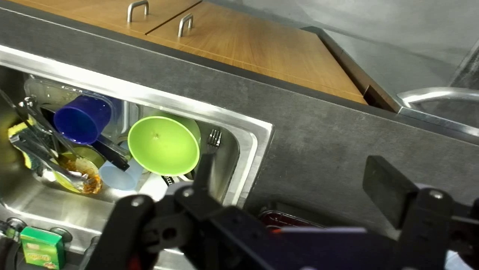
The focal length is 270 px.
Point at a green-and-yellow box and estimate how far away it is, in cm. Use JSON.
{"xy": [43, 251], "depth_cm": 64.7}
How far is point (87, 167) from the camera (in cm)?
65.3
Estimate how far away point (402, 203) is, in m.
0.125
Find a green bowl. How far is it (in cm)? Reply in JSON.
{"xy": [163, 135], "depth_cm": 58.5}
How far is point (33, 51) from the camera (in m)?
0.417
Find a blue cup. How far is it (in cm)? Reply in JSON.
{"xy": [82, 118], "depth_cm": 54.5}
